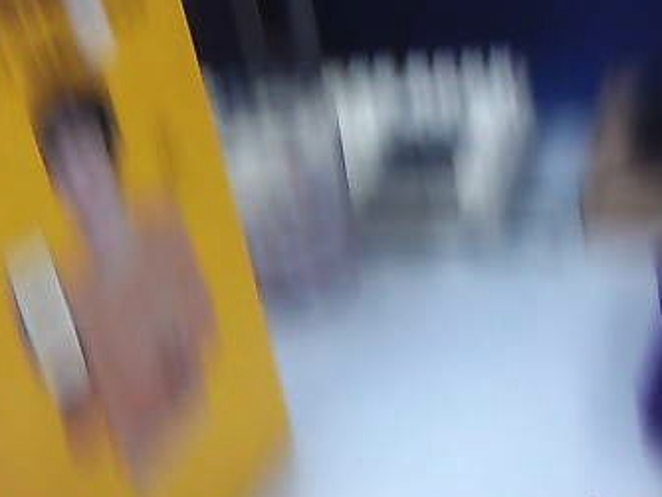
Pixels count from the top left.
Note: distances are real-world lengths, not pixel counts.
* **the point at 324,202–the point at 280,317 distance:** 7.0 centimetres.
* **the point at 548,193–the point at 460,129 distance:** 7.1 centimetres.
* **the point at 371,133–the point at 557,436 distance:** 26.9 centimetres.
